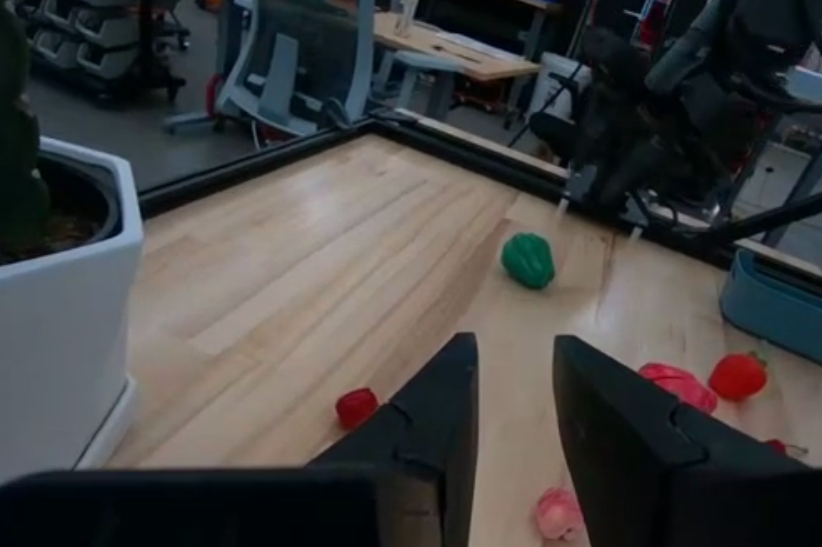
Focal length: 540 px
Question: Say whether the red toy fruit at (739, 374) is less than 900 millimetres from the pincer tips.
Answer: Yes.

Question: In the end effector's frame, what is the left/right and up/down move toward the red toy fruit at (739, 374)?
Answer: 224 millimetres right and 188 millimetres down.

